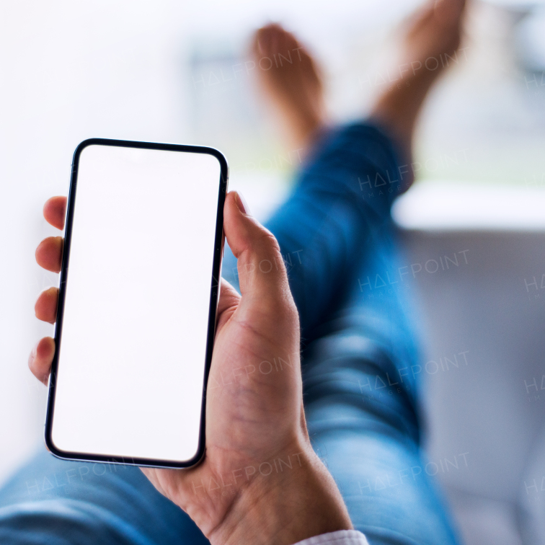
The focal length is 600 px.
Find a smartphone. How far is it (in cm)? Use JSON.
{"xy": [137, 302], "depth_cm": 27.4}
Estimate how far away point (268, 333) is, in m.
0.255
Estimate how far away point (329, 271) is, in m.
0.410
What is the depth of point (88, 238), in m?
0.275
